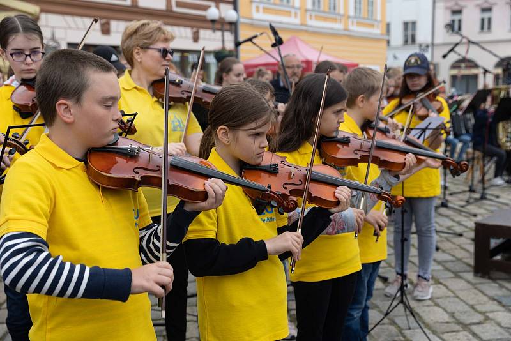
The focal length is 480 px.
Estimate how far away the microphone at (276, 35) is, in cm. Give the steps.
Edge pixels: (270, 22), (273, 47)
Actual span across the view ≈ 26.3 cm
Apparent span = √((273 - 270)² + (47 - 22)²) = 25 px
Distance from the camera = focal length · actual span / apparent span = 480 · 26.3 / 25 = 505.0 cm
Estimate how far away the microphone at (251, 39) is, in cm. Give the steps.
Edge pixels: (235, 45), (264, 32)
Actual span across the view ≈ 38.5 cm
Apparent span = √((264 - 235)² + (45 - 32)²) = 32 px
Distance from the camera = focal length · actual span / apparent span = 480 · 38.5 / 32 = 577.5 cm
